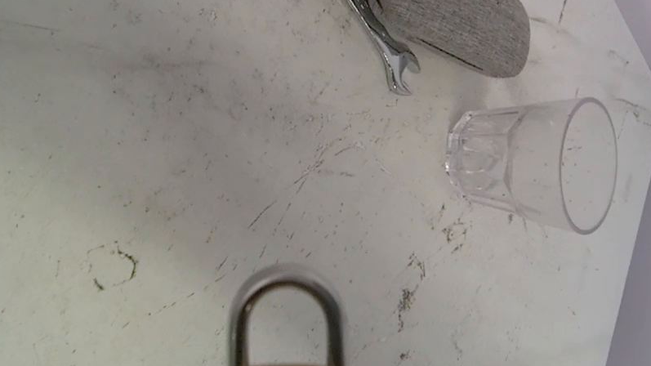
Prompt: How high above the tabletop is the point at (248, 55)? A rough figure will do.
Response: about 0 mm

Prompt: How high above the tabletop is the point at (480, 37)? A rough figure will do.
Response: about 36 mm

